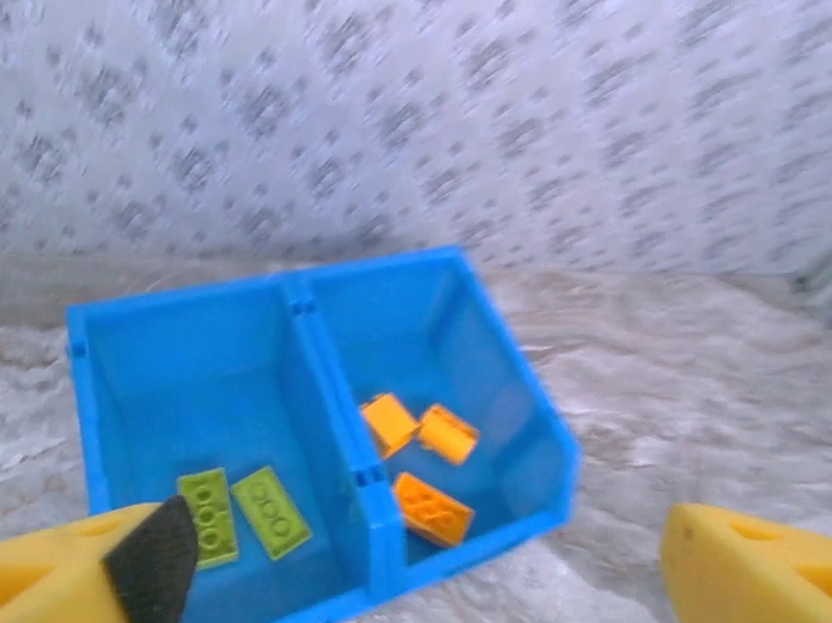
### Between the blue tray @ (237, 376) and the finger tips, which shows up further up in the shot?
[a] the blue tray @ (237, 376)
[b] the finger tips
[a]

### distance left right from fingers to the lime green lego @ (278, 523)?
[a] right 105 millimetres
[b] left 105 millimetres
[b]

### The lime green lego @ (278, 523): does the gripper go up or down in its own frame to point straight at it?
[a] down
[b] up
[a]

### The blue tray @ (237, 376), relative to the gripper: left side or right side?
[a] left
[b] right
[a]

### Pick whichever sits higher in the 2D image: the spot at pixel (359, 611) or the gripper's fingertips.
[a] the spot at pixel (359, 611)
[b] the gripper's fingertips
[b]

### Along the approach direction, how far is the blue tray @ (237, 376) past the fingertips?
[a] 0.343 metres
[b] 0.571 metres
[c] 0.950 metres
[a]

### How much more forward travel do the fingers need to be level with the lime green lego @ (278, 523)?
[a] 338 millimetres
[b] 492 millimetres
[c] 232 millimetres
[c]

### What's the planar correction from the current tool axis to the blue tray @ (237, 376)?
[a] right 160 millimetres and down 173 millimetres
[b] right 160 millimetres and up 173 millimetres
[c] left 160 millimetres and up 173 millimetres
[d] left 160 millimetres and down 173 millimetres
[d]

